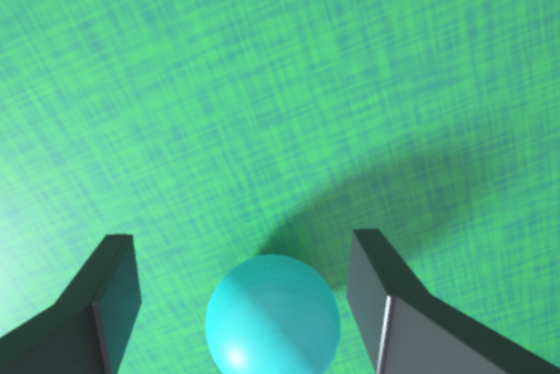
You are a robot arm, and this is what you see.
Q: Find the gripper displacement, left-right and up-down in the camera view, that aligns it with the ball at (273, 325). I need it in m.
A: Right 0.012 meters; down 0.053 meters.
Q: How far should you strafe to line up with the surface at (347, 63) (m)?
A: Right 0.050 meters.
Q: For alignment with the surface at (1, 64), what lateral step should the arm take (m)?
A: Left 0.107 meters.
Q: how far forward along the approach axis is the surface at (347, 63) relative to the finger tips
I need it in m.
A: About 0.093 meters.
